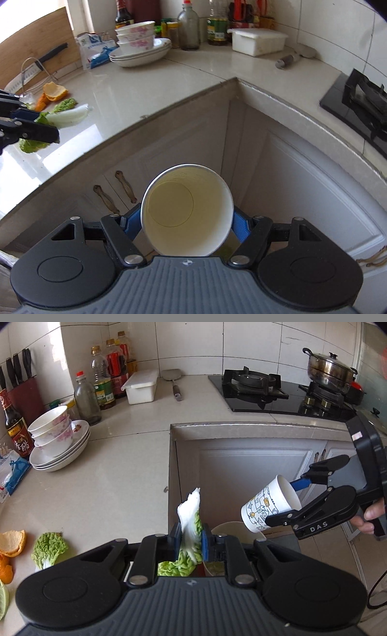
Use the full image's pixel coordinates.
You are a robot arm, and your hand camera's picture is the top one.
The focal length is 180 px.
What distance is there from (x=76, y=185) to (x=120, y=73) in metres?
0.32

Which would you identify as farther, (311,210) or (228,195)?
(311,210)

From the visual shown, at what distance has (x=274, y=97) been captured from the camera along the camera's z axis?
0.987 feet

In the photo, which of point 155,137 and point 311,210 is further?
point 311,210

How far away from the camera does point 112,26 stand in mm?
511

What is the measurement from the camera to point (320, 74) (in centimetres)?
39.0

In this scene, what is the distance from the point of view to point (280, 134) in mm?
389

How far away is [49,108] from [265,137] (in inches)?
22.50

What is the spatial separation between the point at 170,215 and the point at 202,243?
0.099 ft

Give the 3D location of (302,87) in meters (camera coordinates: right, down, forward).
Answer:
(0.260, -0.179, 0.321)

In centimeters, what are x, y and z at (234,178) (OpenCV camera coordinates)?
(18.0, 4.7, 68.3)

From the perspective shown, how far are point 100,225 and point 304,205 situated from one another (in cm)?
51.4

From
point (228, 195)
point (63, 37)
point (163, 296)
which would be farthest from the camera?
point (63, 37)

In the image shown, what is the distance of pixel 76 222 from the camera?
0.257 ft

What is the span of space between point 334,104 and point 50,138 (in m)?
0.47

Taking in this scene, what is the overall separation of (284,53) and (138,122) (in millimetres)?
591

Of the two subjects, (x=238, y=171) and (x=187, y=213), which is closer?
(x=187, y=213)

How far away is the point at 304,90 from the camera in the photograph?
312mm

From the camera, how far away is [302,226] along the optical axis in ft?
0.25

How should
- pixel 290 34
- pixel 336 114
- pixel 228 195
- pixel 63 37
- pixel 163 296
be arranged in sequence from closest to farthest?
1. pixel 163 296
2. pixel 228 195
3. pixel 336 114
4. pixel 63 37
5. pixel 290 34

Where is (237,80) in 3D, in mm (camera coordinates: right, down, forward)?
(107, -183, 345)

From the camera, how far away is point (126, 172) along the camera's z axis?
0.39 metres

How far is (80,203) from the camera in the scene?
34.4cm
